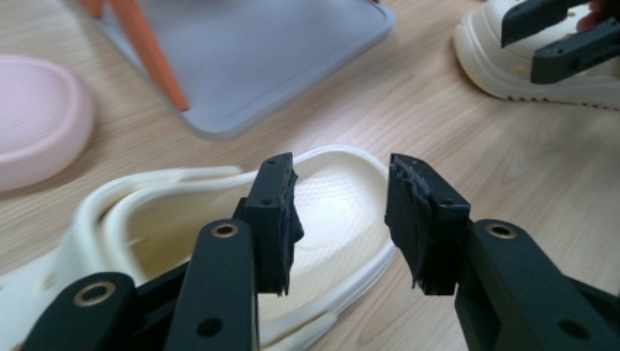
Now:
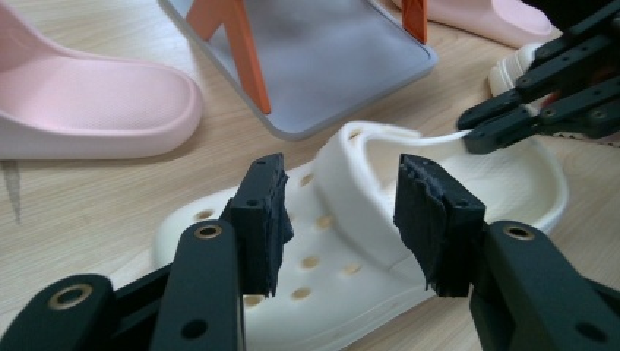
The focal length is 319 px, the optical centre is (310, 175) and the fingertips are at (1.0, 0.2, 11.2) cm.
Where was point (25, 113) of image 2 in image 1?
out of view
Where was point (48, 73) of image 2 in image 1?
out of view
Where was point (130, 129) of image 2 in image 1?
out of view
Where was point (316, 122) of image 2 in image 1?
[248, 115]
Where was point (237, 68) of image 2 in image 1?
[137, 54]
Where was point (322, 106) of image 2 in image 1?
[256, 92]
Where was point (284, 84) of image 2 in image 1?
[206, 68]
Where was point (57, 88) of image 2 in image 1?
out of view
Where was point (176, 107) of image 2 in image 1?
[51, 117]
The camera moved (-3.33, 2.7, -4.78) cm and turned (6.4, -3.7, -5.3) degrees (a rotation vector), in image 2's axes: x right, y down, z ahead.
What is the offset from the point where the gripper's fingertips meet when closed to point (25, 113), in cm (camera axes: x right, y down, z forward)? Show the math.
Same point in image 1: out of view, so can't triangulate
Depth ≈ 21.6 cm
Right of the camera ≈ -19.5 cm
Down from the camera ≈ -4.3 cm
From the fingertips = (right, down, depth) − fingertips = (-19.5, -4.3, 21.6) − (1.0, 0.2, 11.2) = (-20.5, -4.5, 10.4) cm
Is that point where the fingertips would close? no
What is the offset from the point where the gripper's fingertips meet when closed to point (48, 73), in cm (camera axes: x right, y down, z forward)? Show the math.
Same point in image 1: out of view, so can't triangulate
Depth ≈ 23.6 cm
Right of the camera ≈ -19.6 cm
Down from the camera ≈ -7.6 cm
From the fingertips = (right, down, depth) − fingertips = (-19.6, -7.6, 23.6) − (1.0, 0.2, 11.2) = (-20.6, -7.8, 12.4) cm
Is that point where the fingertips would close? no
